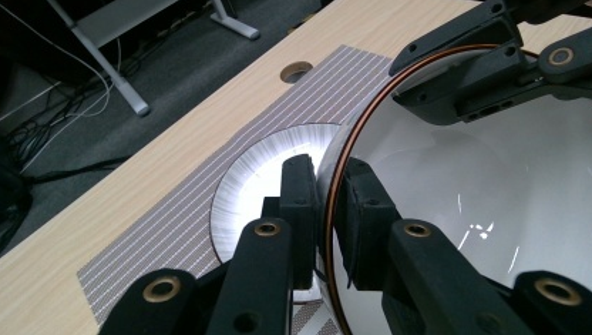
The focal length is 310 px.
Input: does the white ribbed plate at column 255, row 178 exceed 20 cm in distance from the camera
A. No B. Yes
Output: B. Yes
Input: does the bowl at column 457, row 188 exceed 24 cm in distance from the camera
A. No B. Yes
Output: A. No
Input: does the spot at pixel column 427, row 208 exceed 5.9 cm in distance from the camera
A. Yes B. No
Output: A. Yes
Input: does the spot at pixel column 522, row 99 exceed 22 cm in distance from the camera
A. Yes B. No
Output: B. No
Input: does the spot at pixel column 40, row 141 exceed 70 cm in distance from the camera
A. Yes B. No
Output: A. Yes
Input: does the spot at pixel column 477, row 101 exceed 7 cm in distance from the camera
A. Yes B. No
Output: A. Yes
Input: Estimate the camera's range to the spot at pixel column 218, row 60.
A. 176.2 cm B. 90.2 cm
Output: A. 176.2 cm
